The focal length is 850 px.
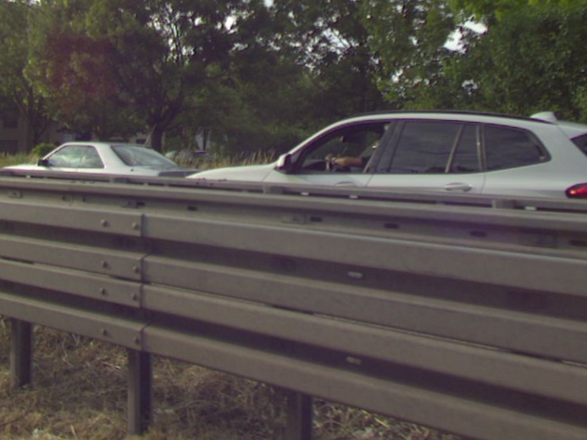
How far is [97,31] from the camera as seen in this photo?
3230cm

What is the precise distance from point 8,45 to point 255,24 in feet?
63.3

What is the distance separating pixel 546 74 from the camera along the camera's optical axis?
1961cm

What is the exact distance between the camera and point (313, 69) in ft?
105

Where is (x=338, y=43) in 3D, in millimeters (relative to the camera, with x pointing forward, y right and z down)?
(34297, 1771, -6932)

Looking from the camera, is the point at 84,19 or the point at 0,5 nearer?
the point at 84,19

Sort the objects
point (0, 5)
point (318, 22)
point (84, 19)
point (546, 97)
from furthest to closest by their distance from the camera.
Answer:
1. point (0, 5)
2. point (84, 19)
3. point (318, 22)
4. point (546, 97)

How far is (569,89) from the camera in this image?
20182mm

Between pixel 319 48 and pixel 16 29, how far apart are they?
1858 centimetres

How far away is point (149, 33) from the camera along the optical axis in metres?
31.4

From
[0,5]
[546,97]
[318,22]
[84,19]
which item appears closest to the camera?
[546,97]

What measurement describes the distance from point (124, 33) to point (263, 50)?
544 cm

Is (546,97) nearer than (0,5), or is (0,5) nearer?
(546,97)

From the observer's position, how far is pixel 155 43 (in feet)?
105

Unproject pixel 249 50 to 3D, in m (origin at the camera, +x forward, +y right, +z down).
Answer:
(33.43, -1.78, -6.56)

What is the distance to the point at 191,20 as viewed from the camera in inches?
1390

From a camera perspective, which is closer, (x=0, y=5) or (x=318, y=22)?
(x=318, y=22)

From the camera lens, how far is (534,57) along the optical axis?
19.8 meters

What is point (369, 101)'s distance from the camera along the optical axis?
36806 millimetres

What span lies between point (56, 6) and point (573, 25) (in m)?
24.5

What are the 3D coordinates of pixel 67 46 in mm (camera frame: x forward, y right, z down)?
(32909, -9146, -6761)

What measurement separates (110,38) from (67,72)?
5.82m

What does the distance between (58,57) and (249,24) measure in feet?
25.9
